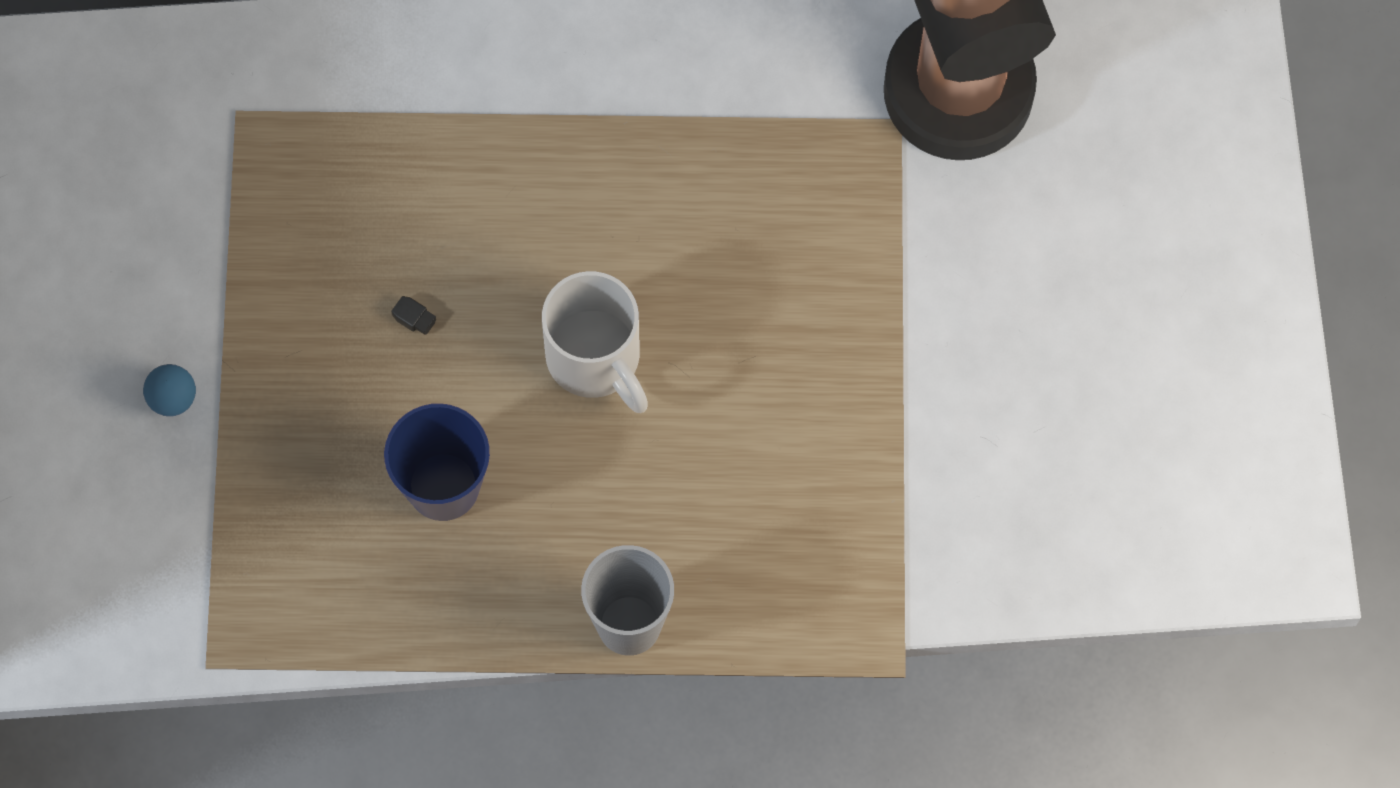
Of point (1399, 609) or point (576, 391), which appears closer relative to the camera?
point (576, 391)

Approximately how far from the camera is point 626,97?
2.939 metres

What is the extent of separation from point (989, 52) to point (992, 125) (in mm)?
156

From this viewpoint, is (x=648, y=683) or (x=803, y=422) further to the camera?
(x=648, y=683)

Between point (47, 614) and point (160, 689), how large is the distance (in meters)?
0.104

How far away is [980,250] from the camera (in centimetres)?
290.1

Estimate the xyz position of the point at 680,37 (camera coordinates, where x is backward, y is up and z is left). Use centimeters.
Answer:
(-295.6, 28.1, 1.5)

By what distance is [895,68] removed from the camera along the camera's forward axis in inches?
114.48

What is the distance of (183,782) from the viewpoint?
11.083 ft

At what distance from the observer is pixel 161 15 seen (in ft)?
9.706

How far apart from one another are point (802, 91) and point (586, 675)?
497 millimetres

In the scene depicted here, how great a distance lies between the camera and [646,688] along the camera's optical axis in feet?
11.183

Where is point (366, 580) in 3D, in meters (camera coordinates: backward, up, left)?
(-2.812, -0.140, 0.250)

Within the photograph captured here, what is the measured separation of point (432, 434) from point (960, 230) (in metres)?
0.444

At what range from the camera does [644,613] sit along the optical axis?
2.801 m

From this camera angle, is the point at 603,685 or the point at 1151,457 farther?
the point at 603,685

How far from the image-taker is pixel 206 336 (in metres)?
2.875
